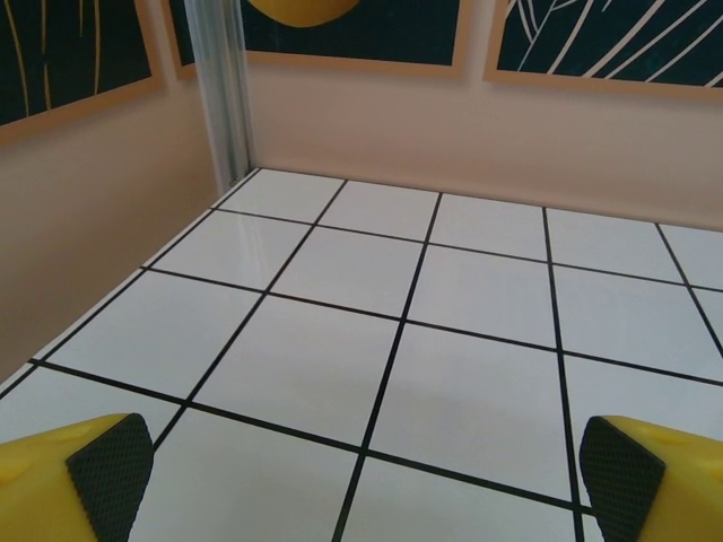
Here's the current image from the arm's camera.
Prompt: What depth does the camera see pixel (x=216, y=55) at?
1: 438 millimeters 2: 902 millimeters 3: 1856 millimeters
Response: 1: 438 millimeters

Prompt: Distance of pixel (x=122, y=366) from camera < 180 millimeters?
1: Yes 2: No
Response: 2: No

Prompt: Which is nearer to the camera, would you say: pixel (x=363, y=176) or pixel (x=277, y=455)?
1: pixel (x=363, y=176) 2: pixel (x=277, y=455)
Response: 2: pixel (x=277, y=455)

Prompt: How far is pixel (x=288, y=238) from where the picture was taken?
1: 70 millimeters 2: 381 millimeters 3: 123 millimeters 4: 216 millimeters
Response: 2: 381 millimeters

